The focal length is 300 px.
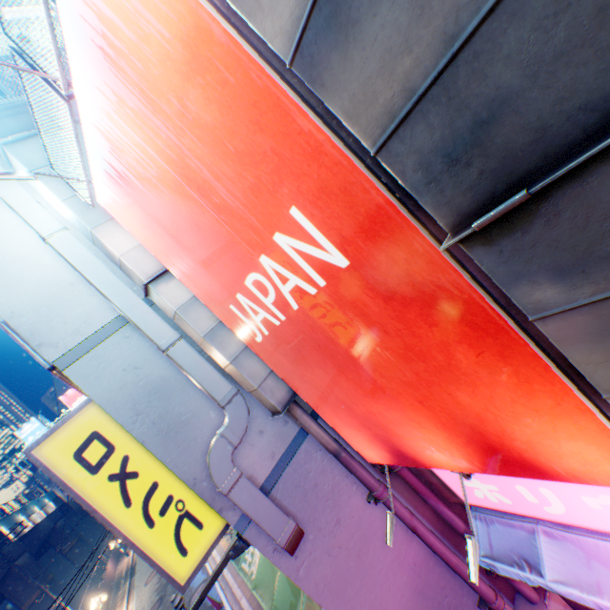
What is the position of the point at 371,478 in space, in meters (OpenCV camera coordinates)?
(0.97, 2.55, 4.47)

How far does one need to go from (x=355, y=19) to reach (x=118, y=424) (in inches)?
185

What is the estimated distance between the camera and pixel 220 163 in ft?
7.16

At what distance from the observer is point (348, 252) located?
202 centimetres

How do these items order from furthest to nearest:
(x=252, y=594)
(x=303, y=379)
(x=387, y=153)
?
(x=252, y=594) → (x=303, y=379) → (x=387, y=153)

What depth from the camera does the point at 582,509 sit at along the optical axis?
10.8ft

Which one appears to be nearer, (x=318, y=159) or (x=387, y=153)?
(x=387, y=153)

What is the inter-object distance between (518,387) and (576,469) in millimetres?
798

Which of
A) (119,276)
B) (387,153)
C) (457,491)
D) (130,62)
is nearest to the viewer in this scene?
(387,153)

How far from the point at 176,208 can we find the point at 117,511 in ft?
12.0

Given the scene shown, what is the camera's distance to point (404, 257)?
1798mm

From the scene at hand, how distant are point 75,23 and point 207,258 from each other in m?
1.91

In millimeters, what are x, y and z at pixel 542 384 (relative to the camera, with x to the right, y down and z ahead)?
(1404, 470, 1801)

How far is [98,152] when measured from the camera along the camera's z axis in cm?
310

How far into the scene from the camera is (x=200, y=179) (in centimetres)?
243

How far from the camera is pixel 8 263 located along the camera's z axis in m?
3.83

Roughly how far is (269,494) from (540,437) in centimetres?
339

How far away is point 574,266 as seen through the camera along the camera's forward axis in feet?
3.70

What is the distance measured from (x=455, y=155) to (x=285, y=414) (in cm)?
425

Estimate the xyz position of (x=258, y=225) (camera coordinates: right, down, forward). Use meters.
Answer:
(-0.36, -0.62, 2.37)

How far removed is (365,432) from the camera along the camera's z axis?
143 inches

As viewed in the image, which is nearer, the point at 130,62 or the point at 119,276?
the point at 130,62
